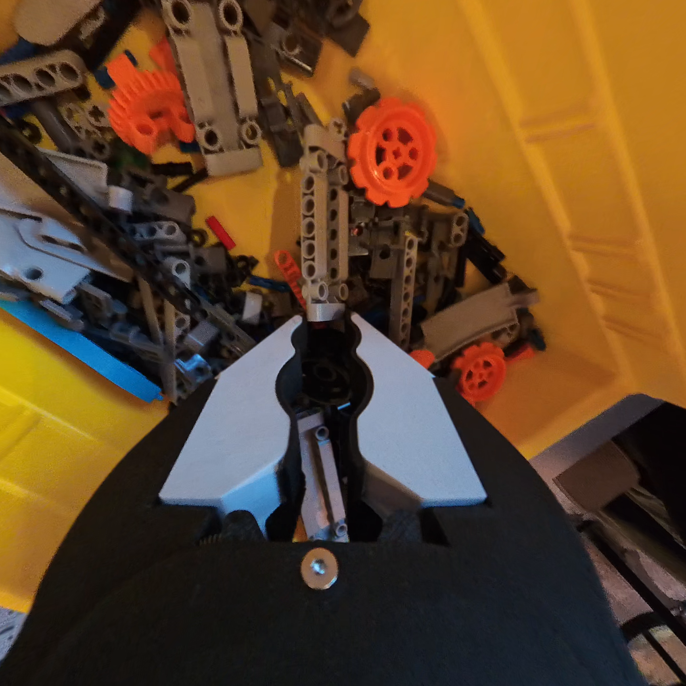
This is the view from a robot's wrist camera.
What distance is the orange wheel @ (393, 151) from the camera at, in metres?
Roughly 0.138 metres.
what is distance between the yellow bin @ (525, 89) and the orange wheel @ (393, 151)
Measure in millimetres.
Somewhere around 53 millimetres.
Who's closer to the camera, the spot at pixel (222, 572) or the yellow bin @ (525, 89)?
the spot at pixel (222, 572)
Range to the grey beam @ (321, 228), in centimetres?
Estimated at 12.8 centimetres.
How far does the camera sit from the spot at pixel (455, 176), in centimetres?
Estimated at 15.2 centimetres.
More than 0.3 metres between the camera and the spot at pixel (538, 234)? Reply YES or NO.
NO.
